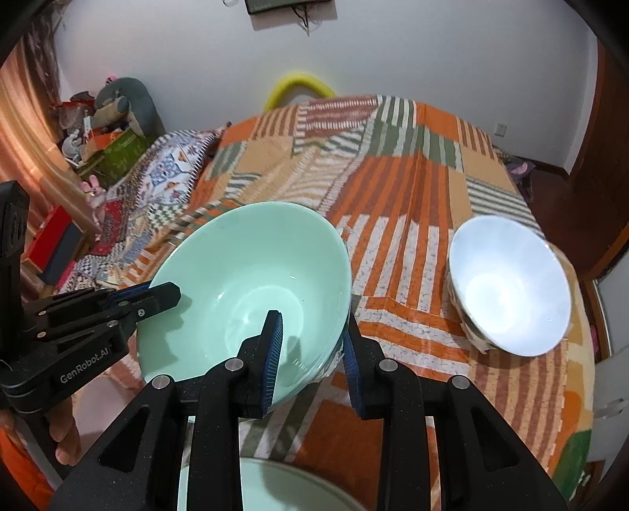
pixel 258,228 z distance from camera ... 17.0 centimetres
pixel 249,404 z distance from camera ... 6.2 centimetres
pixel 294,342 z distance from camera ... 14.7 centimetres
